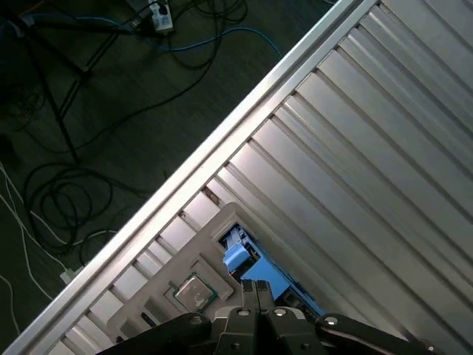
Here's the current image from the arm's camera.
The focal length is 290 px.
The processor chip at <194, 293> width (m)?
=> 0.035
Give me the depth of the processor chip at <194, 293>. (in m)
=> 0.324
